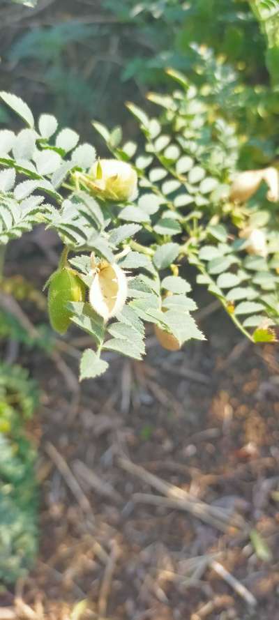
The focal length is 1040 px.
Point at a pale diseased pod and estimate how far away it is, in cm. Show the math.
Position in the image: (108, 289)
Edge pixels: (107, 320), (109, 263)
Size in the image = √((109 - 107)² + (320 - 263)²) = 57 px
Real size ≈ 2.2 cm
Distance = focal length × real size / size in the image = 1040 × 2.2 / 57 = 40.1 cm
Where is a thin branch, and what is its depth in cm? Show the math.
Position in the image: (68, 478)
Edge pixels: (47, 441), (92, 515)
Size in the image = √((92 - 47)² + (515 - 441)²) = 87 px
Real size ≈ 5.3 cm
Distance = focal length × real size / size in the image = 1040 × 5.3 / 87 = 63.4 cm
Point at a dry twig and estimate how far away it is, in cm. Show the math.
Position in the image: (180, 498)
Edge pixels: (117, 462), (243, 526)
Size in the image = √((243 - 117)² + (526 - 462)²) = 141 px
Real size ≈ 8.3 cm
Distance = focal length × real size / size in the image = 1040 × 8.3 / 141 = 61.2 cm
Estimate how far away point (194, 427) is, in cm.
63.3
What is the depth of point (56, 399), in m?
0.673
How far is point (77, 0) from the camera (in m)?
0.709
